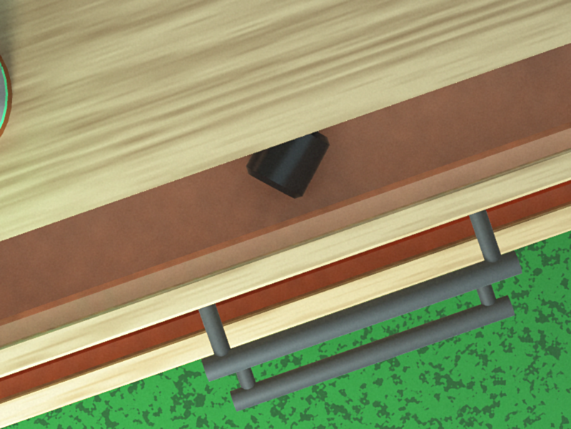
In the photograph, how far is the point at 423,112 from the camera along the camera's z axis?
3.098ft

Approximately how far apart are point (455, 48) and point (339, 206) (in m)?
0.09

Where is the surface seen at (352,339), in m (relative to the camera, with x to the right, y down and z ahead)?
(0.040, 0.074, 1.184)

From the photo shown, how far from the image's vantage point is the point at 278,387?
3.301ft

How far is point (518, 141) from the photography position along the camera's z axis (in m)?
0.93

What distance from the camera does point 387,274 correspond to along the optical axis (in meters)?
0.96

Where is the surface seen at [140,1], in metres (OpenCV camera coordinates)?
(-0.061, -0.088, 0.834)

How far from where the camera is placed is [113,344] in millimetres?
980

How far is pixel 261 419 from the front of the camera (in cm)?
118.5

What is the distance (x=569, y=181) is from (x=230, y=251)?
0.690 ft

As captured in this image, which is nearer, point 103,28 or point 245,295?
point 103,28

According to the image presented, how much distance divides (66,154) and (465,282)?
18.9 centimetres

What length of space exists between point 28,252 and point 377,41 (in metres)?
0.21

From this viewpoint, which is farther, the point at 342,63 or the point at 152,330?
the point at 152,330

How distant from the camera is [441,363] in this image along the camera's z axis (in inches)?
46.62

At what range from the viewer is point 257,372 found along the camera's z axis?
3.885 ft

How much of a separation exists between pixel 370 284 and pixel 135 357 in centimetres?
11.8

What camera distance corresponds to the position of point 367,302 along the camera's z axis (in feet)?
2.94

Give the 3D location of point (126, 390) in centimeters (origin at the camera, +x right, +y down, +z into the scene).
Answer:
(-9.4, 10.4, 118.4)

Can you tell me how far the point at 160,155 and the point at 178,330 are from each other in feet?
0.54
